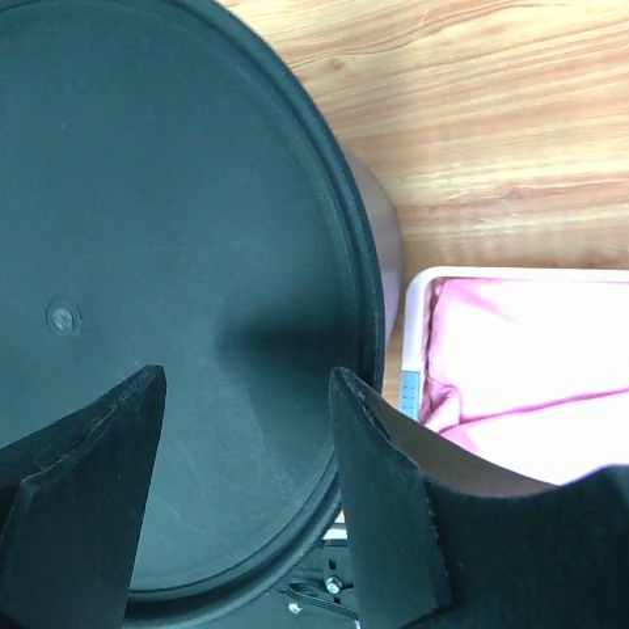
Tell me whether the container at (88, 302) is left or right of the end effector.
Pretty sure it's left.
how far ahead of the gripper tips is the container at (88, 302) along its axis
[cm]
4.4 cm from the fingertips.
